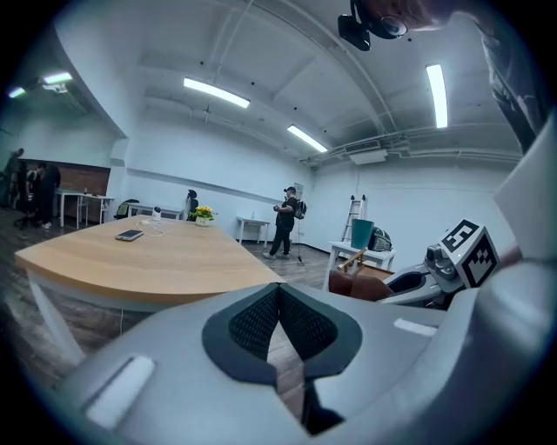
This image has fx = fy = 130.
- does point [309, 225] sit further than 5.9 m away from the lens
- No.
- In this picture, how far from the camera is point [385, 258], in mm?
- 933 mm.
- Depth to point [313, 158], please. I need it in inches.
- 155.6 in.
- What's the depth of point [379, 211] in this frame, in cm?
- 283.3 cm.
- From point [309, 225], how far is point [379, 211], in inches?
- 93.4 in.
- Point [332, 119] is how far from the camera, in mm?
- 2475 mm.
